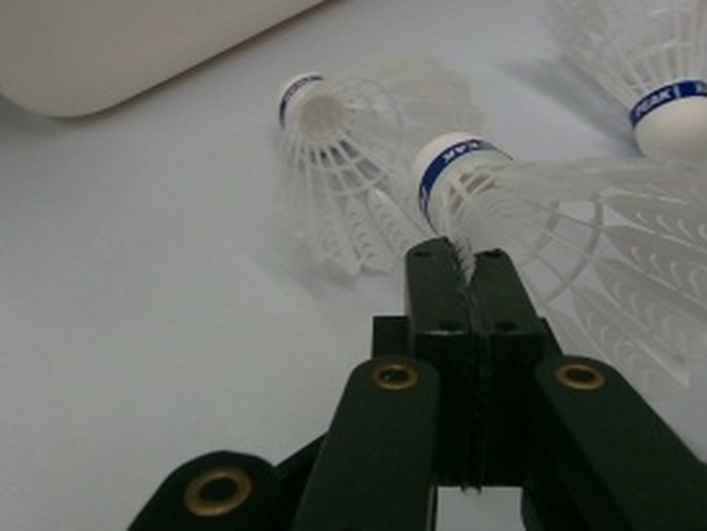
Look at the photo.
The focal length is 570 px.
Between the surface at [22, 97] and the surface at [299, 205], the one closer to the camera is the surface at [299, 205].
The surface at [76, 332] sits 17 centimetres from the camera.
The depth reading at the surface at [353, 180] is 20 centimetres.
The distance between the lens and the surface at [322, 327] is 16 centimetres.
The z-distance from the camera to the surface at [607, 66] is 19 centimetres.
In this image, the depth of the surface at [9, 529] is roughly 14 centimetres.
